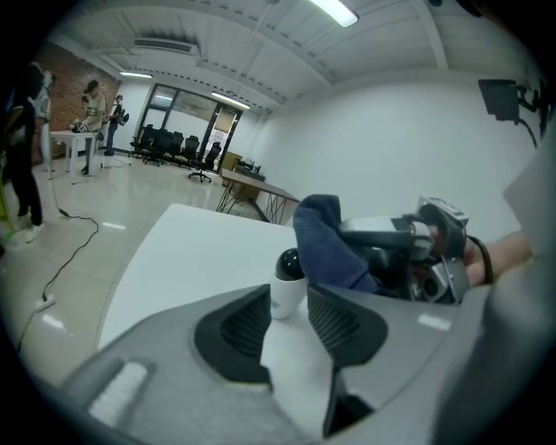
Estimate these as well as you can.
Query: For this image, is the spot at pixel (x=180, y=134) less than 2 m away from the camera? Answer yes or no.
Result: no
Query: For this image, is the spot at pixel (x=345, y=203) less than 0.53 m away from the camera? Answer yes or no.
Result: no
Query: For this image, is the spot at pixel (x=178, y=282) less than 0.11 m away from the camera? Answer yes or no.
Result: no
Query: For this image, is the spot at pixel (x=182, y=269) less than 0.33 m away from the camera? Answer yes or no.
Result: yes
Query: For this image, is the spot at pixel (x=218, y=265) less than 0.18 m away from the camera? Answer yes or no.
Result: no
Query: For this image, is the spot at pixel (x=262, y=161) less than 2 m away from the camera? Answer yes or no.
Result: no
